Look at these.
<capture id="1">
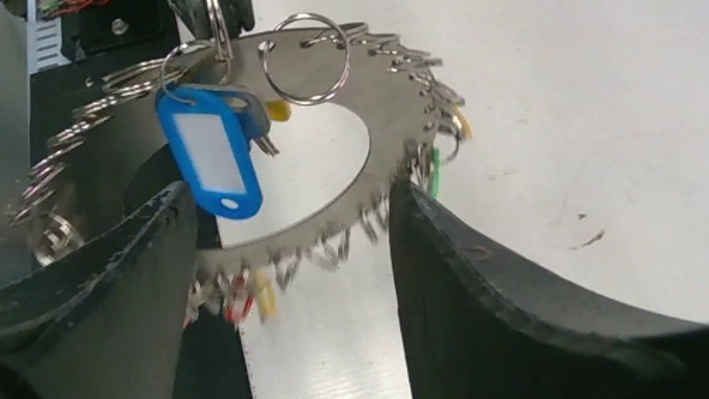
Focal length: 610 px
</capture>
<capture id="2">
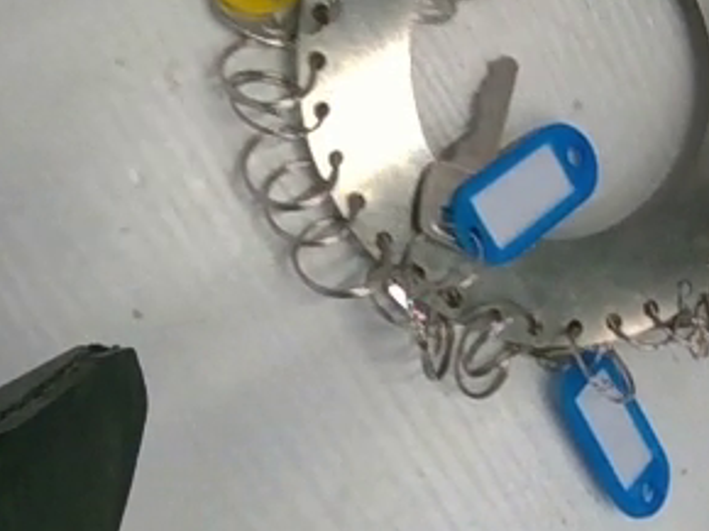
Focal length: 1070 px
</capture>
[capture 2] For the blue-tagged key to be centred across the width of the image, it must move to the left.
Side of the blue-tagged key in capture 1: left.
